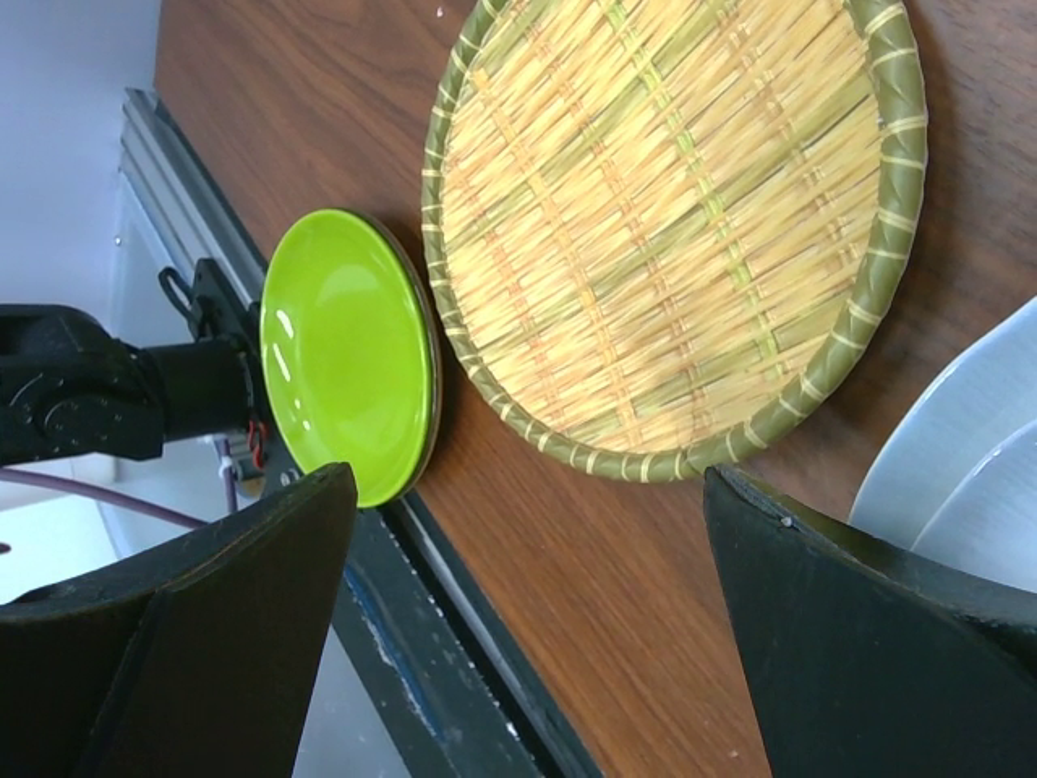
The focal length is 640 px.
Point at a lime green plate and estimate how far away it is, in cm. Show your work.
Position in the image: (350, 352)
Endpoints: (321, 210), (378, 505)
Apparent size = √((378 − 321)² + (505 − 210)²) = 300 px
Real size ≈ 14.7 cm
Distance = focal length × real size / apparent size = 640 × 14.7 / 300 = 31.4 cm
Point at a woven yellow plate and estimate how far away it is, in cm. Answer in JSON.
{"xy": [671, 190], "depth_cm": 19.6}
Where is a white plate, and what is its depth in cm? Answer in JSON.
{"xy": [981, 397], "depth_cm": 12.3}
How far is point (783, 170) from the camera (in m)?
0.168
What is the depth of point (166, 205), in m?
0.512
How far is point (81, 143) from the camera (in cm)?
53.8
